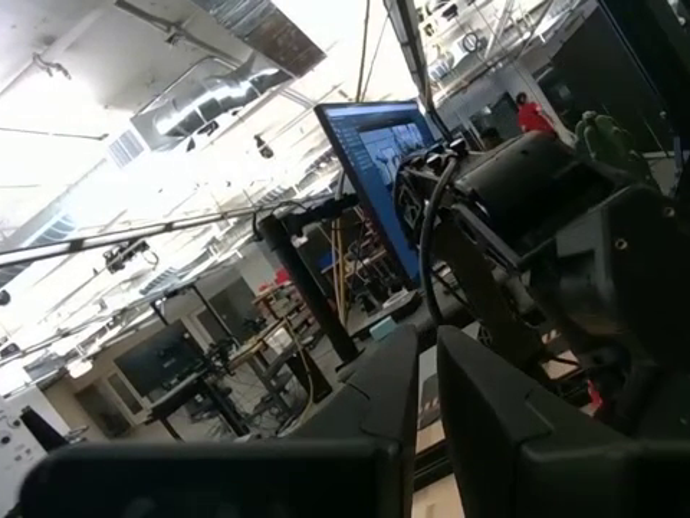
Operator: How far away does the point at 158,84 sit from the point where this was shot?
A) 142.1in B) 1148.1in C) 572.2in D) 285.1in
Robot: A) 142.1in
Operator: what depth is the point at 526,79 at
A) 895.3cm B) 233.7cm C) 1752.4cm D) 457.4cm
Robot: D) 457.4cm
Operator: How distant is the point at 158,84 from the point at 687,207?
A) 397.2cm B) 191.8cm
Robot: A) 397.2cm
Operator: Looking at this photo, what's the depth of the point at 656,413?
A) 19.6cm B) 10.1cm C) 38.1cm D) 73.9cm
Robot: A) 19.6cm
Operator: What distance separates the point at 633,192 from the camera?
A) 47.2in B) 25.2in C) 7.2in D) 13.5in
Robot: C) 7.2in
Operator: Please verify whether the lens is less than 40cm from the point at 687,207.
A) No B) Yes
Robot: B) Yes
